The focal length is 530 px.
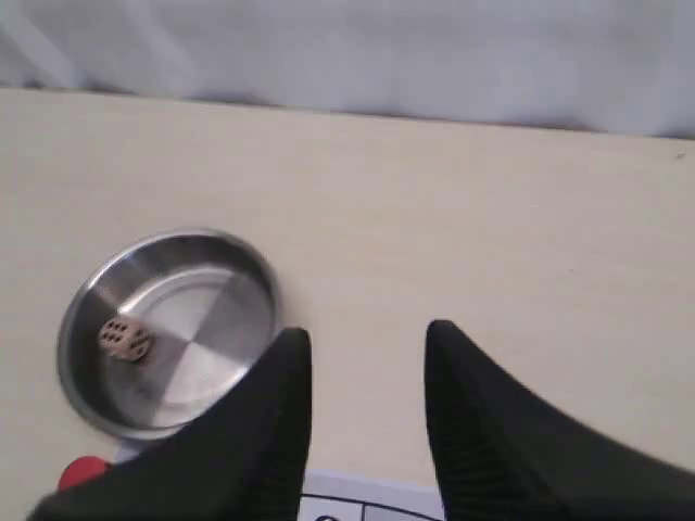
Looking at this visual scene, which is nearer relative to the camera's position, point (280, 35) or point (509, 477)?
point (509, 477)

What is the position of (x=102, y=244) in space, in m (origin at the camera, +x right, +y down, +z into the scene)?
(-0.239, 0.006, 0.529)

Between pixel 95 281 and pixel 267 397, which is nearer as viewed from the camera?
pixel 267 397

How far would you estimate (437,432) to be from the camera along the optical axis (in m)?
0.106

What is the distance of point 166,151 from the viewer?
597 millimetres

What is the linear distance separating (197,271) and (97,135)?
9.88 inches

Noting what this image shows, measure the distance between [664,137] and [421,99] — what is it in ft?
0.778

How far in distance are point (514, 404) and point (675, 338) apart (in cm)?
40.3

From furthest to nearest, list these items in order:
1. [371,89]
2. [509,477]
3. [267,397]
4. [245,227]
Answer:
[371,89] > [245,227] > [267,397] > [509,477]

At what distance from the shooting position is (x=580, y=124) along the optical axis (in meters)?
0.537

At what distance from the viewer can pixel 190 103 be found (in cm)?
64.0

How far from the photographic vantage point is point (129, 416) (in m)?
0.423

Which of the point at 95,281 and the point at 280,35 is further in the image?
the point at 280,35

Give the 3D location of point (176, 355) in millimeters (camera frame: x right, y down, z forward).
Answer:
(-143, 98, 452)

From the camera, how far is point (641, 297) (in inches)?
17.00

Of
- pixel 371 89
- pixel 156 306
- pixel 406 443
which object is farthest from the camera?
pixel 371 89

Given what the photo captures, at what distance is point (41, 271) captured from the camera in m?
0.519

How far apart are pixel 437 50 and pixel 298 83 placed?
15.8 cm

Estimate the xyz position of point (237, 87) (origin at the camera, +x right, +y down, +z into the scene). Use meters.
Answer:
(-0.124, -0.173, 0.612)

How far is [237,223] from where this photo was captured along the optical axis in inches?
20.72

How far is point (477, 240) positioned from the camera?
481 mm

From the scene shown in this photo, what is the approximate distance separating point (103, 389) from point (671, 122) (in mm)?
557

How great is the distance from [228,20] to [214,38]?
0.111 ft
